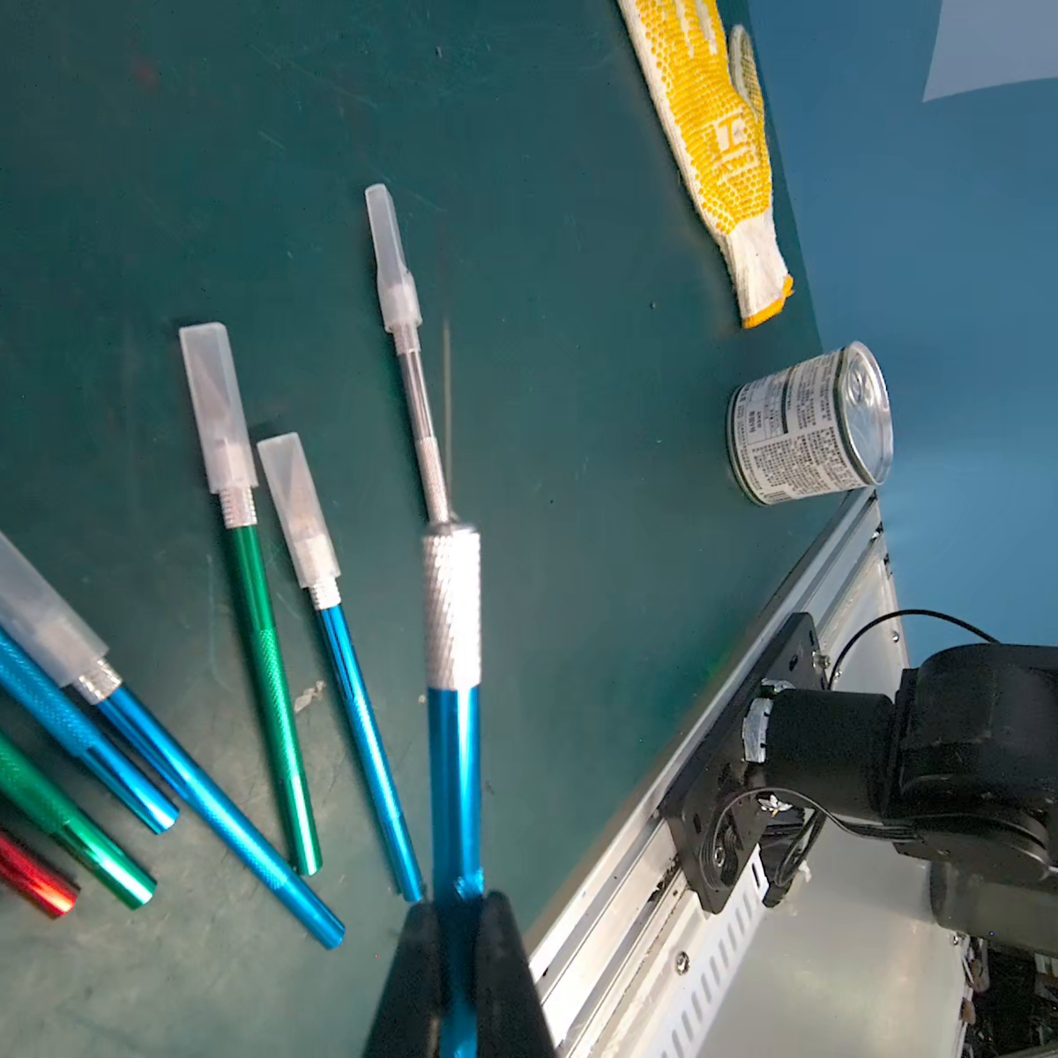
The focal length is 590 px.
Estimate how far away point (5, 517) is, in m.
0.129
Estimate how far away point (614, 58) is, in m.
0.288
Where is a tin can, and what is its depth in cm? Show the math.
Pixel: (813, 416)
Endpoints: (728, 438), (889, 409)
Span in the image = √((889 - 728)² + (438 - 409)²) = 164 px
Physical span ≈ 8.8 cm
Distance from the camera = focal length · physical span / span in the image = 590 · 8.8 / 164 = 31.7 cm
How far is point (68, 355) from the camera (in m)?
0.138
